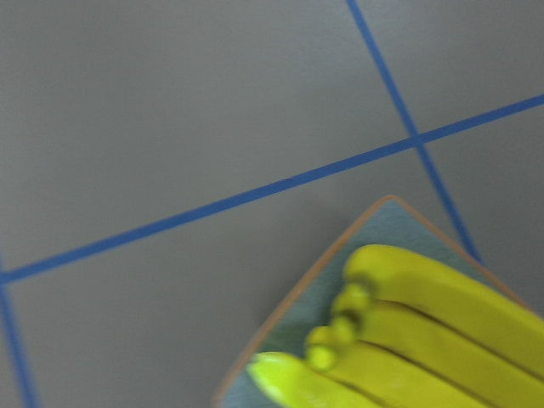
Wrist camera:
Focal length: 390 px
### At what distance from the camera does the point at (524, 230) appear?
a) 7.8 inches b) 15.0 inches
b)

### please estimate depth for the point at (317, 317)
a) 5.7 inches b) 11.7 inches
b)

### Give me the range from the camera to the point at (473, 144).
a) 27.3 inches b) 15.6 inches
b)

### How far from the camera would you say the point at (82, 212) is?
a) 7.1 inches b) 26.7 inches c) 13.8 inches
c)

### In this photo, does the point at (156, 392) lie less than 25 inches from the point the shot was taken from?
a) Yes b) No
a)

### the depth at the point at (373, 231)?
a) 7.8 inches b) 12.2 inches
b)

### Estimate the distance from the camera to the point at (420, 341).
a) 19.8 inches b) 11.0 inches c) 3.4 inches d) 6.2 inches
b)

